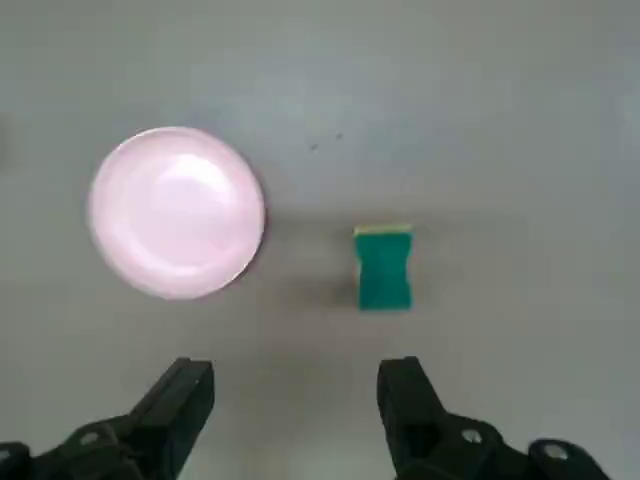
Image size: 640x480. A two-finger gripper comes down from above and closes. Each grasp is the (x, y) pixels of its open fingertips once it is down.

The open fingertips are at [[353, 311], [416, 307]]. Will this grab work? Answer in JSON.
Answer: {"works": false, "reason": "slips"}

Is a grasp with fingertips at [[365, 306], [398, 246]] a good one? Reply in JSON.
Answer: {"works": false, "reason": "too_narrow"}

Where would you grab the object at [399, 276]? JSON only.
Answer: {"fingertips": [[349, 272], [412, 267]]}

